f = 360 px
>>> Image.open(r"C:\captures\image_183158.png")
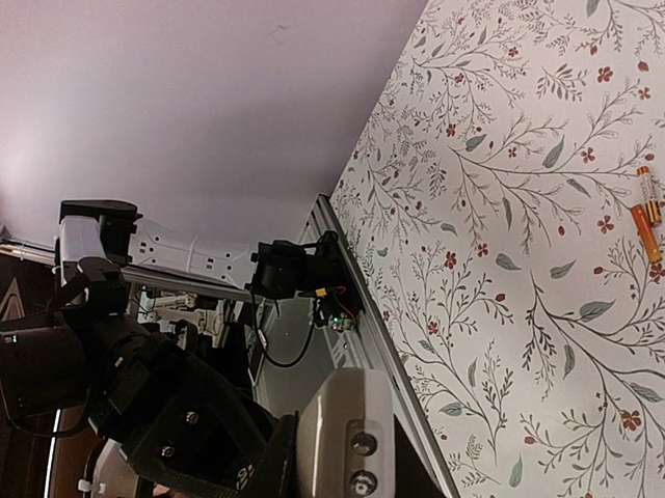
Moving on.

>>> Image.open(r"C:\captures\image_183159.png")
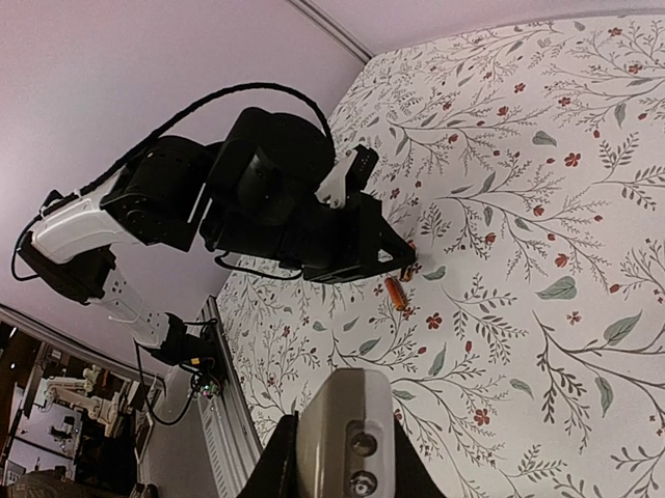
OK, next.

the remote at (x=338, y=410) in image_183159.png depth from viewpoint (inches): 2.7
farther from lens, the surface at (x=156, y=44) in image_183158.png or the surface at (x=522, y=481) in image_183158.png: surface at (x=156, y=44) in image_183158.png
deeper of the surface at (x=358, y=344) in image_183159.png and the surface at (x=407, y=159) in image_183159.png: surface at (x=407, y=159) in image_183159.png
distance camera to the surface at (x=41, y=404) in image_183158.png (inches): 5.8
